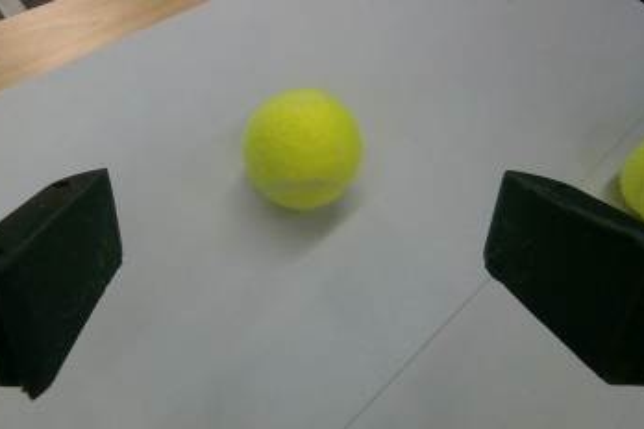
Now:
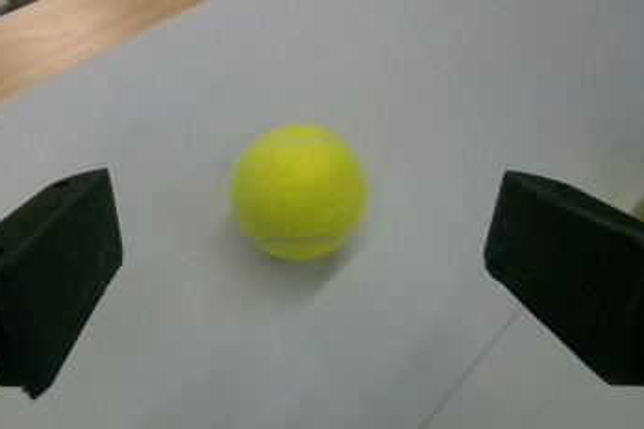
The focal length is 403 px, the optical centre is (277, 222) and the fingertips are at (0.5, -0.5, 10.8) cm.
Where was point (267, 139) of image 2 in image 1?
[277, 99]
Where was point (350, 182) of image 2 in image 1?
[349, 135]
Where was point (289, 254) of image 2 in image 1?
[295, 202]
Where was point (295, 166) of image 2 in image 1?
[301, 118]
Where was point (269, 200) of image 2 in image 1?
[278, 147]
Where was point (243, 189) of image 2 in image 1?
[255, 140]
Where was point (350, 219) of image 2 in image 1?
[349, 168]
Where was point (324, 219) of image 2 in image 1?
[326, 165]
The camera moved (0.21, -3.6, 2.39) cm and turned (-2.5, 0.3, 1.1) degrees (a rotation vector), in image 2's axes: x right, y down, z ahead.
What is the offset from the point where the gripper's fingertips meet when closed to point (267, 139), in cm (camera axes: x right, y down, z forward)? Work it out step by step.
Match in image 1: (277, 99)
Lens distortion: small
With the camera's turn undone = (277, 99) rotated by (2.5, -0.3, -1.1) degrees = (272, 80)
Parallax in y = 80 - 139 = -59 px
Pixels from centre = 80 - 222 = -142 px
Depth = (focal length × move down - pixels from centre × move ahead) / parallax = (403 × (-3.6) - (-142) × 2.39) / (-59) = (-1450.8 - (-339.38)) / (-59) = -1111.42 / (-59) = 18.8 cm
Right of the camera = (x - centre x) × depth / focal length = (267 - 277) × 18.8 / 403 = -0.5 cm
Down from the camera = (y - centre y) × depth / focal length = (139 - 222) × 18.8 / 403 = -3.9 cm
Offset = (right, down, depth) - fingertips = (-0.5, -3.9, 18.8) - (0.5, -0.5, 10.8) = (-1.0, -3.4, 8.0) cm
Would closing now pinch that exact spot? no
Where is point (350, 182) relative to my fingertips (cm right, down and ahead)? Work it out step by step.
Match in image 1: (349, 135)
Lens distortion: small
With the camera's turn undone = (349, 135) rotated by (2.5, -0.3, -1.1) degrees = (346, 115)
Parallax in y = 115 - 182 = -67 px
Pixels from centre = 115 - 222 = -107 px
Depth = (focal length × move down - pixels from centre × move ahead) / parallax = (403 × (-3.6) - (-107) × 2.39) / (-67) = (-1450.8 - (-255.73)) / (-67) = -1195.07 / (-67) = 17.8 cm
Right of the camera = (x - centre x) × depth / focal length = (350 - 277) × 17.8 / 403 = 3.2 cm
Down from the camera = (y - centre y) × depth / focal length = (182 - 222) × 17.8 / 403 = -1.8 cm
Offset = (right, down, depth) - fingertips = (3.2, -1.8, 17.8) - (0.5, -0.5, 10.8) = (2.7, -1.3, 7.0) cm
Would closing now pinch that exact spot? no
